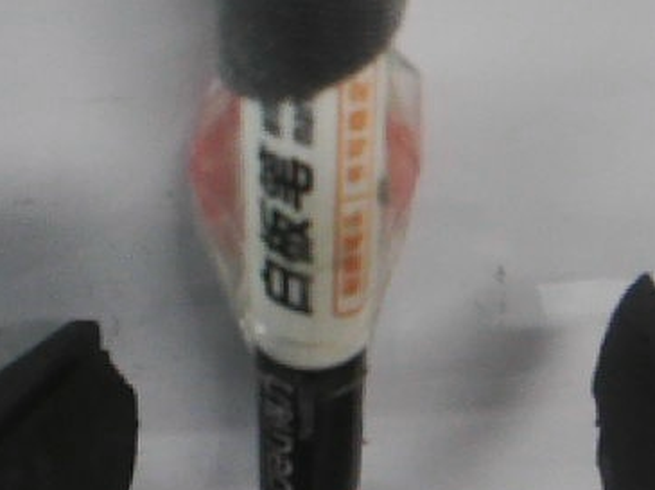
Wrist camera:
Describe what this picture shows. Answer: A blurry close-up shows a whiteboard marker with a printed label against a pale grey background, with dark gripper fingers at the left and right edges.
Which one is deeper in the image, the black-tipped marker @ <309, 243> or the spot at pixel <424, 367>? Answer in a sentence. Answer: The spot at pixel <424, 367> lies farther out.
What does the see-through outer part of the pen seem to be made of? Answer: Clear plastic
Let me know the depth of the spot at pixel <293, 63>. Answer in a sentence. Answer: I'd estimate 8.4 centimeters.
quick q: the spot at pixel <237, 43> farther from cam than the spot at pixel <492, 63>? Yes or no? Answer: no
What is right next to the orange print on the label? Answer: Larger black Chinese characters are next to the orange print.
